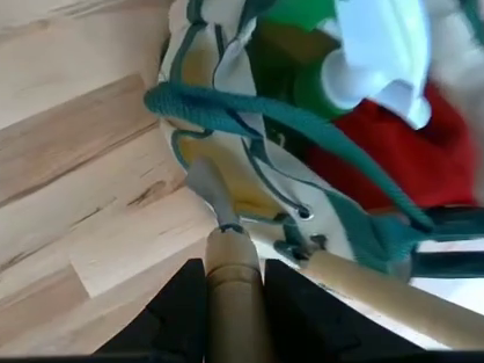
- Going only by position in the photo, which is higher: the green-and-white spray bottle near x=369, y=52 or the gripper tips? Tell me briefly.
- The green-and-white spray bottle near x=369, y=52 is higher in the photo.
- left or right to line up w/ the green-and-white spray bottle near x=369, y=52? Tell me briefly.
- Right, that's it.
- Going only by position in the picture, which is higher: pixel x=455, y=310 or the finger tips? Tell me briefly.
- The finger tips are higher in the picture.
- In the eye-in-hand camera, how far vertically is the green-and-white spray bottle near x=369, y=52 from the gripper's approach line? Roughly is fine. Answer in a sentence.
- It's 6 cm up.
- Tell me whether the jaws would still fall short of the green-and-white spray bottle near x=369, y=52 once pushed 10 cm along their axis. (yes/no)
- no
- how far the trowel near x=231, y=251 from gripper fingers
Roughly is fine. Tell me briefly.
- About 1 cm straight-line.
